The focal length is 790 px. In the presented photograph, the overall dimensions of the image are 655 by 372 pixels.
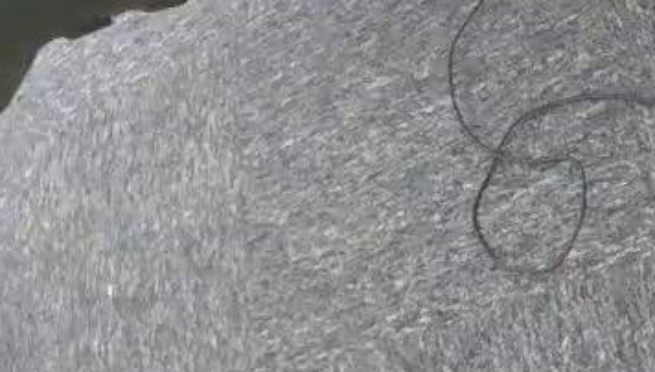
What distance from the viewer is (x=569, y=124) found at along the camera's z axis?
0.716 metres

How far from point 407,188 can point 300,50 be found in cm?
26.1

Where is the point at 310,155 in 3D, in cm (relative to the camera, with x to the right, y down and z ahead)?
(-1.5, -3.4, 93.5)

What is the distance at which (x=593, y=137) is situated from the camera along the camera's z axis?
69.6 centimetres

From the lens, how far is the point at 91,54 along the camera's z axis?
128.7 centimetres

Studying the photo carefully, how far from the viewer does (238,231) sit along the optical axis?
98.1 centimetres

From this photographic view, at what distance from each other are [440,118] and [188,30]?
46.7 centimetres

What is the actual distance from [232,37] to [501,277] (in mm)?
535

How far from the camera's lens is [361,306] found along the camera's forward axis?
82.7cm

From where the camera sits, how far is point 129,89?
1200 millimetres

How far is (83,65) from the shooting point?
1292 millimetres

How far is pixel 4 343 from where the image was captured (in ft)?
4.042

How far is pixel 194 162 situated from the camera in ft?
3.508

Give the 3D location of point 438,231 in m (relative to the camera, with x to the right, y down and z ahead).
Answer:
(0.112, 0.045, 0.785)

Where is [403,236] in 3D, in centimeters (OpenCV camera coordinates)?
(8.0, 5.2, 81.3)

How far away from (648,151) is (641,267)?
105 mm

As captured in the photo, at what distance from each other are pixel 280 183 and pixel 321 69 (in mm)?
143
